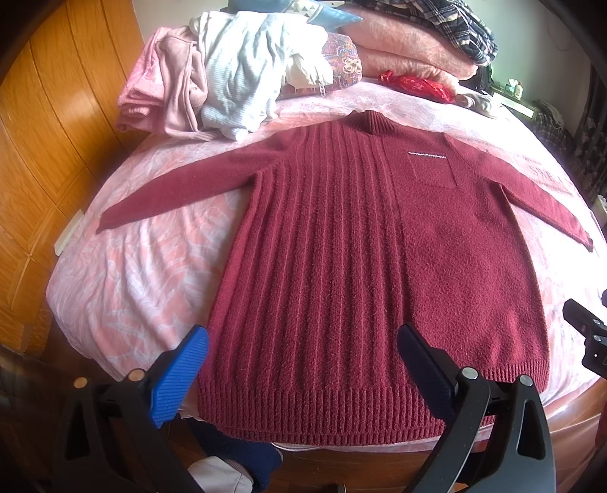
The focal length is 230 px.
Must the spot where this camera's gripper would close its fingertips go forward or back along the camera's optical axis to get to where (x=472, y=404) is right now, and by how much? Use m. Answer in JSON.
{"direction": "back", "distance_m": 0.083}

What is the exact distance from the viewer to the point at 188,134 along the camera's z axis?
1.620 ft

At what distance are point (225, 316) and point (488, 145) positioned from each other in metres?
0.72

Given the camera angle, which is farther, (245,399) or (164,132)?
(164,132)

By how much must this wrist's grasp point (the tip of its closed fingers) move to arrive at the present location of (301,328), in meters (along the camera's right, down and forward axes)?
(-0.001, 0.041, 0.109)

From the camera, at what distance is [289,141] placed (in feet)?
1.42

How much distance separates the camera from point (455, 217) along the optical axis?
0.30 m

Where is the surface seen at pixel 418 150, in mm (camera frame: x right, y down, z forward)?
(234, -216, 392)

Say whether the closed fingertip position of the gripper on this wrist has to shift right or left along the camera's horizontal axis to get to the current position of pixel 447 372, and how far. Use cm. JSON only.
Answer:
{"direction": "right", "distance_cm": 5.4}

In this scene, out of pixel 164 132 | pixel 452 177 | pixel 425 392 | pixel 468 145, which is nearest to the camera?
pixel 425 392

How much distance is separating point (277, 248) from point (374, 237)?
5.02 inches

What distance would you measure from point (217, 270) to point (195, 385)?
0.15 meters

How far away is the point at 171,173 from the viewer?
44.0cm

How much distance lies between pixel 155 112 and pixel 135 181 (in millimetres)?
220

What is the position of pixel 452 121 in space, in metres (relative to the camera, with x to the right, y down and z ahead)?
(0.446, -0.404, 0.494)

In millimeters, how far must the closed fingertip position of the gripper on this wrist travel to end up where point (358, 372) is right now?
120

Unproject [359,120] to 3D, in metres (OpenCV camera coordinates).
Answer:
(0.127, -0.305, 0.444)

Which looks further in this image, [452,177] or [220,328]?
[452,177]

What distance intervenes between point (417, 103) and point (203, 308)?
813 millimetres

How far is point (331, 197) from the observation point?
337mm

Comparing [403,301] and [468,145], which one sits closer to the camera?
[403,301]

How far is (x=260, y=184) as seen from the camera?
13.94 inches

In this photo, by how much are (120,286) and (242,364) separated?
26.5 centimetres

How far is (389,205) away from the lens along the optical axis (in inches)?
12.43

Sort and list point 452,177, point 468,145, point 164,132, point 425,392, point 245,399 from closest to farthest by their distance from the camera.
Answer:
point 425,392
point 245,399
point 452,177
point 468,145
point 164,132

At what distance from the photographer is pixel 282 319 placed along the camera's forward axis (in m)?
0.25

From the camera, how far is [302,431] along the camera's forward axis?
176 mm
